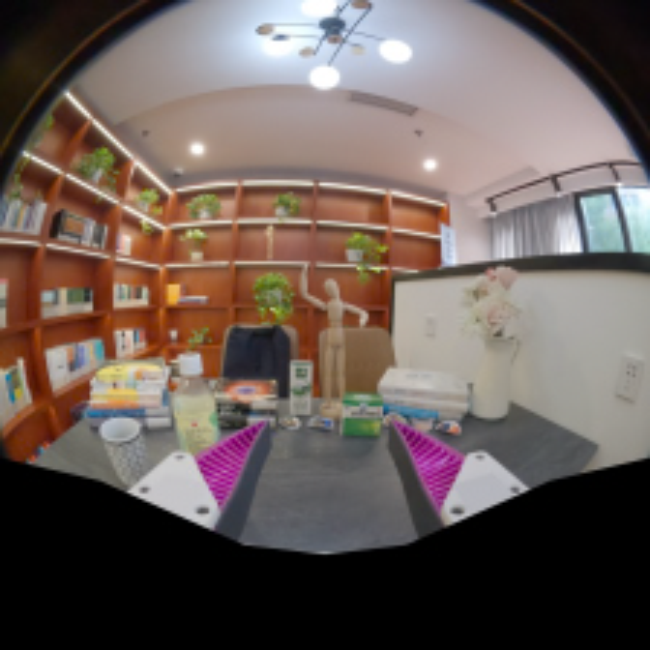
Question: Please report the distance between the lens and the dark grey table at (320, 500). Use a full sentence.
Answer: From where the picture was taken, the dark grey table at (320, 500) is about 303 mm away.

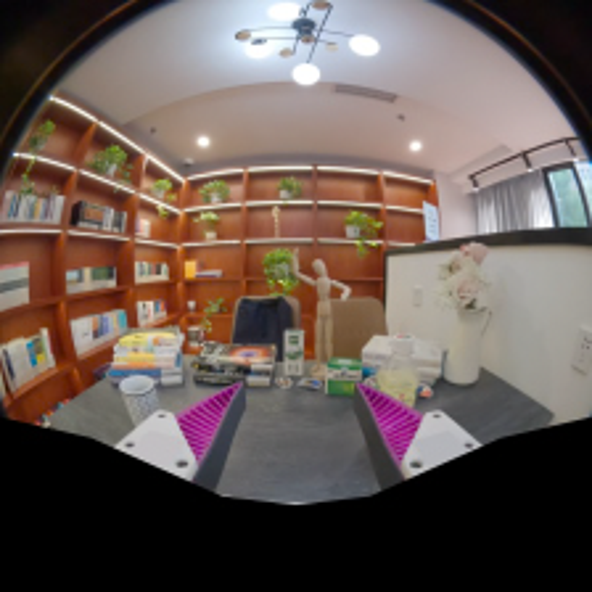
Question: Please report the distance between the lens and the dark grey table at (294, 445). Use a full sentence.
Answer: From where the picture was taken, the dark grey table at (294, 445) is about 345 mm away.

